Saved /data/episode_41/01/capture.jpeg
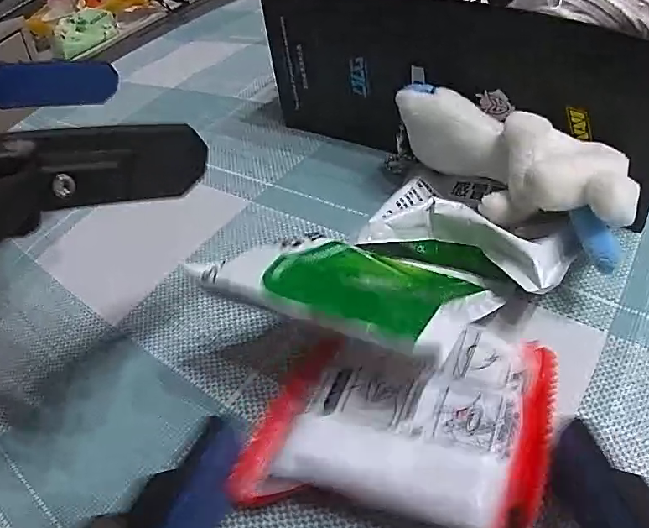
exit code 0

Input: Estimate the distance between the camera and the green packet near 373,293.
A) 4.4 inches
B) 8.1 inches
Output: A) 4.4 inches
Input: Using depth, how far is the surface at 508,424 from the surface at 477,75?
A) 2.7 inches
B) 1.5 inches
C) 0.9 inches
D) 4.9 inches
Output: D) 4.9 inches
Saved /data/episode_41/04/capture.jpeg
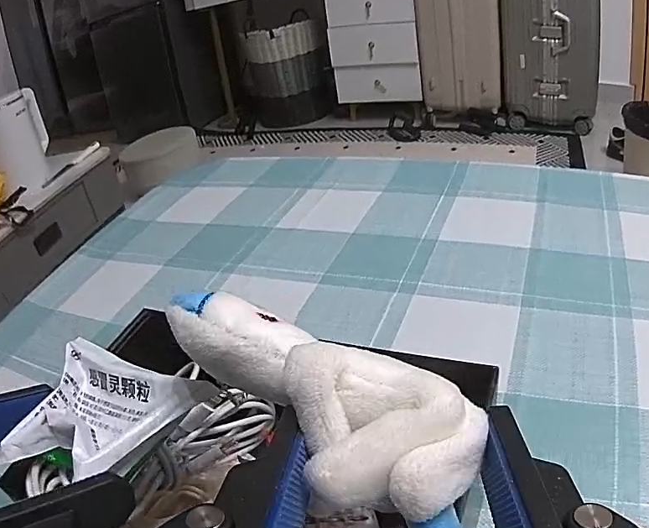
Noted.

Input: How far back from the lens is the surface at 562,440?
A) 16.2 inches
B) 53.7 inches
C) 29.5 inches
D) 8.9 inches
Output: D) 8.9 inches
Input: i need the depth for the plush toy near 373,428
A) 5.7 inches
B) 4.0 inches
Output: B) 4.0 inches
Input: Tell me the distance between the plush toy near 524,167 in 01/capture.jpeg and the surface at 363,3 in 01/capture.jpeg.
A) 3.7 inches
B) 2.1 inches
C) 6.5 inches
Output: A) 3.7 inches
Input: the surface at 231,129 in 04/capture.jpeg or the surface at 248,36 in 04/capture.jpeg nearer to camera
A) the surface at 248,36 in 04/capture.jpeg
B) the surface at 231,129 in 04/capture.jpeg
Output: A) the surface at 248,36 in 04/capture.jpeg
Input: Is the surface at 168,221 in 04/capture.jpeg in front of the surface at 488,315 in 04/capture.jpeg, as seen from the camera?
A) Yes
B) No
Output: B) No
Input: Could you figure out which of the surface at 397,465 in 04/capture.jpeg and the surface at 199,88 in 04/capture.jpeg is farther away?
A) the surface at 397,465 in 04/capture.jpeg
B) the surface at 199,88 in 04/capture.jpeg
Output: B) the surface at 199,88 in 04/capture.jpeg
